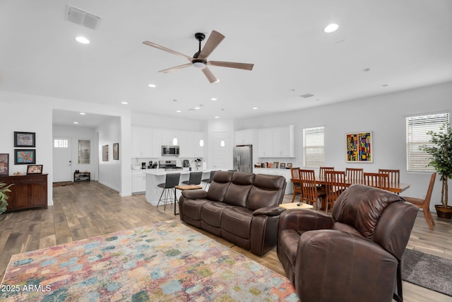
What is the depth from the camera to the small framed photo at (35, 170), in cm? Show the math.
Opposite edges: (26, 169), (42, 169)
True span across the view ~ 39.9 cm
Span in the image = 42 - 26 = 16 px
Focal length ~ 220 px
Depth = focal length * true span / span in the image = 220 * 39.9 / 16 = 548.6 cm
